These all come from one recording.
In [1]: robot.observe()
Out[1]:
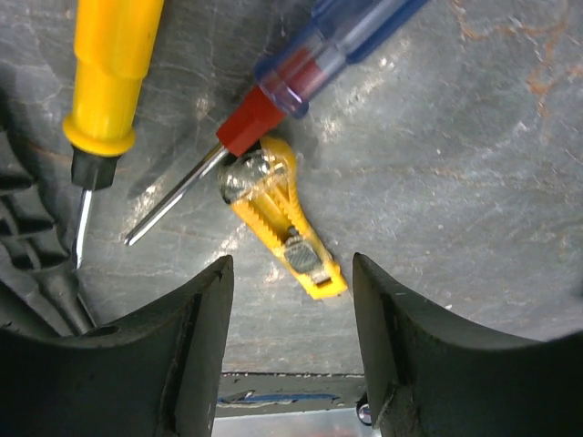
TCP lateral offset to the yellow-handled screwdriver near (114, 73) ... 4 cm left
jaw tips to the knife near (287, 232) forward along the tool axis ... 2 cm
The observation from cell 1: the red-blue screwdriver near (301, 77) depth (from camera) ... 10 cm
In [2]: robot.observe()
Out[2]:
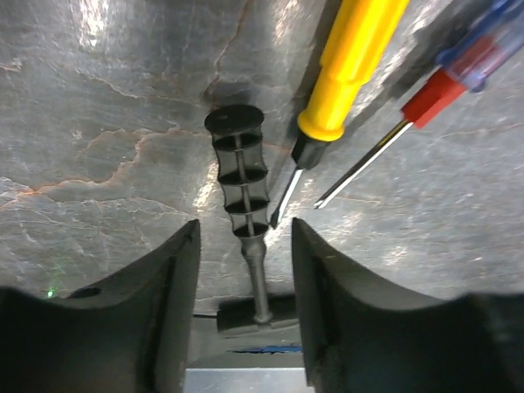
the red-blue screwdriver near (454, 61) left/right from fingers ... 8 cm right
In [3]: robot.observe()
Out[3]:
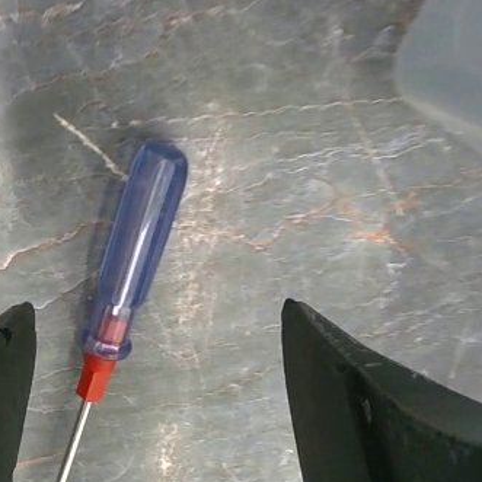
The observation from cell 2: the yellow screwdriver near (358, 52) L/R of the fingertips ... right
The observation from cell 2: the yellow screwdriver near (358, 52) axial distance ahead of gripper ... 2 cm
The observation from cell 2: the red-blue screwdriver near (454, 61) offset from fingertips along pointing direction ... 3 cm
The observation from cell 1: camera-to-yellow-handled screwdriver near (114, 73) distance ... 9 cm
